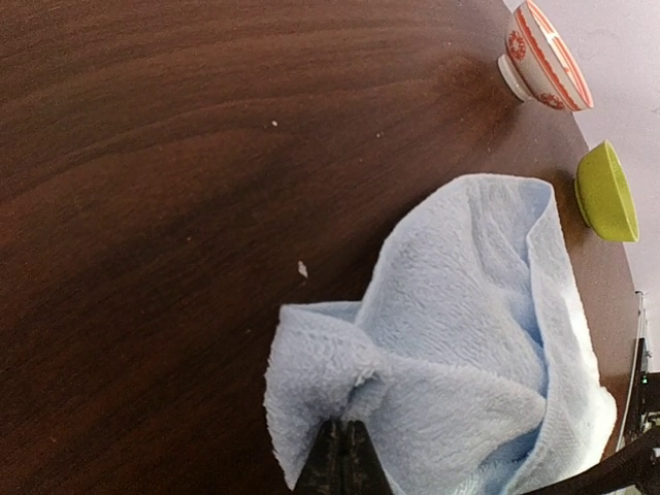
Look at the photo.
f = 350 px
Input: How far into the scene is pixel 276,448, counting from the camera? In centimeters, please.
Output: 9 cm
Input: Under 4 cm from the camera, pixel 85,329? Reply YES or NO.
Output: NO
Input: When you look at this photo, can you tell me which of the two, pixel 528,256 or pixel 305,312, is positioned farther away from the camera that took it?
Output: Pixel 528,256
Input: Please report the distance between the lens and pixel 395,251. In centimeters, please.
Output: 13 cm
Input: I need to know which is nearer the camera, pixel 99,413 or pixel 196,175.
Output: Pixel 99,413
